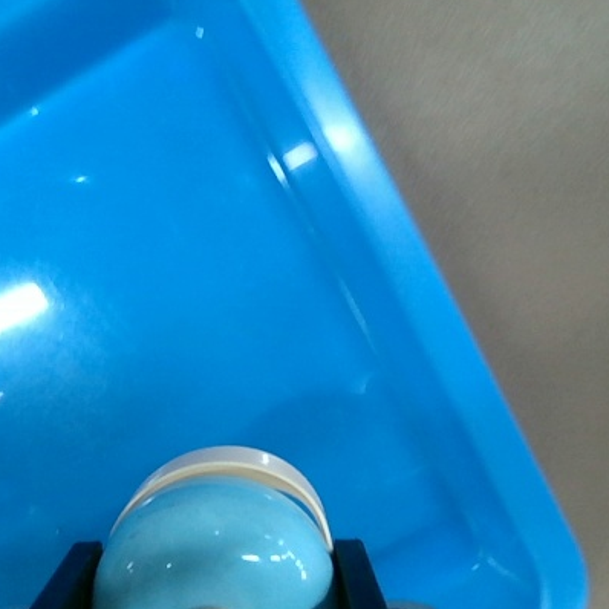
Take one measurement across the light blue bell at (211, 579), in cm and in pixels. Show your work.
Actual span ≈ 5.3 cm
Edges: (95, 579), (334, 579)
Span in pixels = 334 − 95 = 239 px
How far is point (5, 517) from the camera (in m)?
0.216
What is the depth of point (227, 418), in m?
0.207
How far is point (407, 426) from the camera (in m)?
0.205
